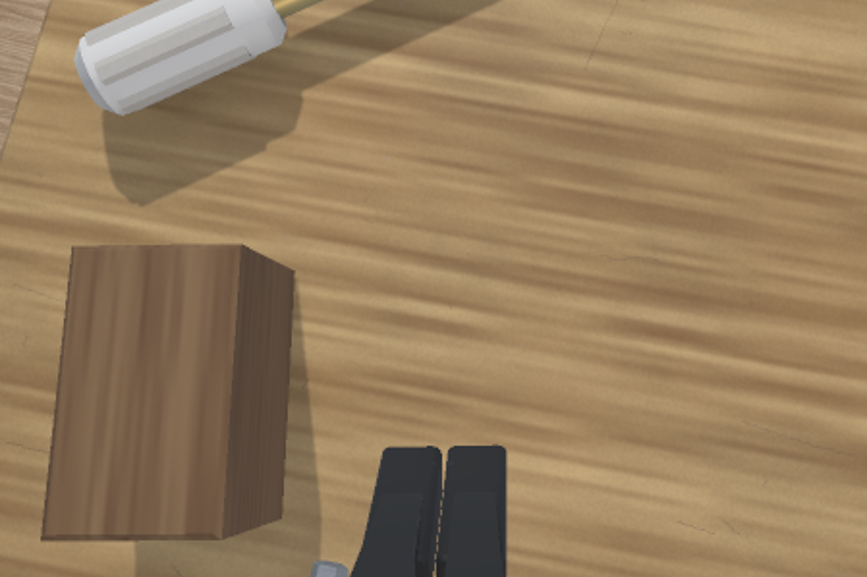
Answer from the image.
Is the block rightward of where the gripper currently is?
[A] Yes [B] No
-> B
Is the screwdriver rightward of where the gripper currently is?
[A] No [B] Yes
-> A
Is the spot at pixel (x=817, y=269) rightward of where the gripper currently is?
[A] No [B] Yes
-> B
